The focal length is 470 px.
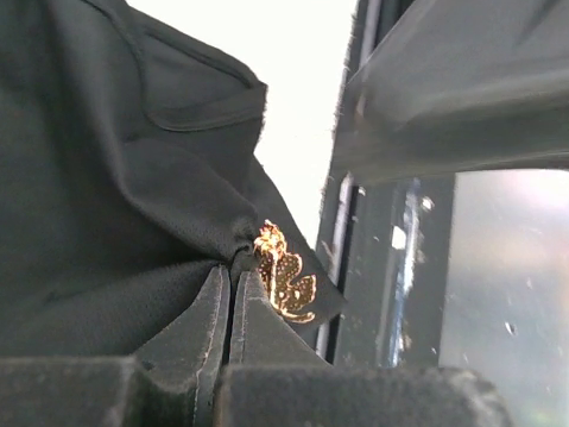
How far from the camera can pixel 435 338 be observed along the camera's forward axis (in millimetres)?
388

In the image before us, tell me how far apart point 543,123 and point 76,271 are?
0.18 metres

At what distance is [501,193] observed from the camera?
1.604 ft

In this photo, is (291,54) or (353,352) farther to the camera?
(353,352)

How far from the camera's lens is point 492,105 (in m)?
0.12

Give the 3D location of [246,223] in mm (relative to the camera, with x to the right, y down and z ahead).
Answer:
(-13, 3, 155)

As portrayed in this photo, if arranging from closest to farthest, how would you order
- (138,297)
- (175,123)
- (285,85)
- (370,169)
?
(370,169)
(138,297)
(175,123)
(285,85)

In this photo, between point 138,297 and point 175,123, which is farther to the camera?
point 175,123

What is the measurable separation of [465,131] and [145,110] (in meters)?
0.16

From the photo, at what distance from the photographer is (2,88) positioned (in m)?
0.20

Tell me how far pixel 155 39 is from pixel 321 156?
5.09 inches

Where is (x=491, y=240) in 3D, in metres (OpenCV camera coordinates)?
(0.203, 0.027, 0.467)

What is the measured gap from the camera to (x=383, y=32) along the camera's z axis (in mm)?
370

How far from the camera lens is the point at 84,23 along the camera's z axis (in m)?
0.20

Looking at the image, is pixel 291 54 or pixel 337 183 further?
pixel 337 183

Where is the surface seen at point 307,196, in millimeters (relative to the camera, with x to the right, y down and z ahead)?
(14, -11, 301)

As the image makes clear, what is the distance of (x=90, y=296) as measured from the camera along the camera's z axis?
0.19 meters

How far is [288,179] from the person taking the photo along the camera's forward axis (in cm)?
29.1

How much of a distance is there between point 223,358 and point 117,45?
186 mm

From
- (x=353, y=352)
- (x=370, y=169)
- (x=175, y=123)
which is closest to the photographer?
(x=370, y=169)

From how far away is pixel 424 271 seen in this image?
0.38 metres

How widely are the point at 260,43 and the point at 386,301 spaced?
20.3 cm
